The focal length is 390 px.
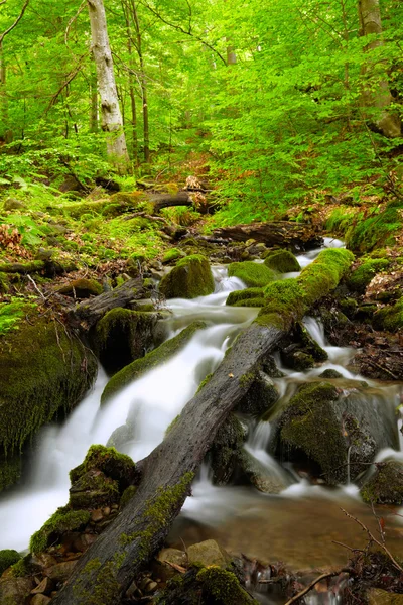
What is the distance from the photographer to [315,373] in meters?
4.54

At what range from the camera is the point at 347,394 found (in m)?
3.82

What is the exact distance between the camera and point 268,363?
14.8 feet

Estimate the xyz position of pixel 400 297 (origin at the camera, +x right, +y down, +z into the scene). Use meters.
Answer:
(2.90, -0.07, 5.72)

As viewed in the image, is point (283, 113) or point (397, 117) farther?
point (397, 117)

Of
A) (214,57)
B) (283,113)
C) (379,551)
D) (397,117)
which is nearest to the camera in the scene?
(379,551)

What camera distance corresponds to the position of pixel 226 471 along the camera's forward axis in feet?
11.5

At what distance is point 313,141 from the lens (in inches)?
282

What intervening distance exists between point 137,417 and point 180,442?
4.33 ft

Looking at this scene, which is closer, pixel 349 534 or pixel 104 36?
pixel 349 534

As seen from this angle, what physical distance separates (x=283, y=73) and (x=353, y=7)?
4.62 metres

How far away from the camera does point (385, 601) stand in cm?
185

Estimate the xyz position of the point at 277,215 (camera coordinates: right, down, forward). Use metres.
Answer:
(2.08, -2.38, 10.74)

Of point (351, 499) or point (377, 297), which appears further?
point (377, 297)

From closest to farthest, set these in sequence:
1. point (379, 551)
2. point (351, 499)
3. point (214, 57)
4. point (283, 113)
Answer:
1. point (379, 551)
2. point (351, 499)
3. point (283, 113)
4. point (214, 57)

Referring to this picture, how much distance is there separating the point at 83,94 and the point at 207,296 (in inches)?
444

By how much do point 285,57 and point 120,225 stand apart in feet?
15.9

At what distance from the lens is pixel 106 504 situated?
8.59 ft

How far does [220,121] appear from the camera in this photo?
780 cm

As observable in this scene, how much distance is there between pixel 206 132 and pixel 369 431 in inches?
705

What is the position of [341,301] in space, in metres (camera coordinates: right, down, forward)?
(2.16, -0.01, 6.08)

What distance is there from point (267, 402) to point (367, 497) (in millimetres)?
1241

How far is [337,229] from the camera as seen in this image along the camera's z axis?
10.3 meters
